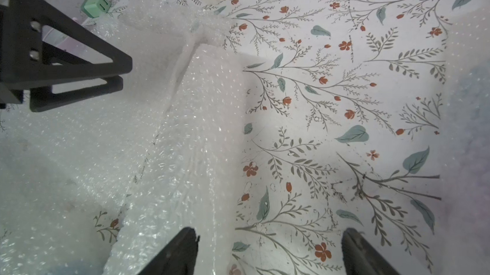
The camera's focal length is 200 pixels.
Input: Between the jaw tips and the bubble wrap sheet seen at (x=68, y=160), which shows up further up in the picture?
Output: The bubble wrap sheet seen at (x=68, y=160)
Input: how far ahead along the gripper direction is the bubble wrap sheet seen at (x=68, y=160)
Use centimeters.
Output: Roughly 18.3 centimeters
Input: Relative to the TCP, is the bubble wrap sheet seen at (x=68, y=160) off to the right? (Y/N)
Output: N
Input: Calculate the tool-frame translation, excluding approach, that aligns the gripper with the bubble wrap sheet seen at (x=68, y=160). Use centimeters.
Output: Left by 31.0 centimeters, down by 8.5 centimeters
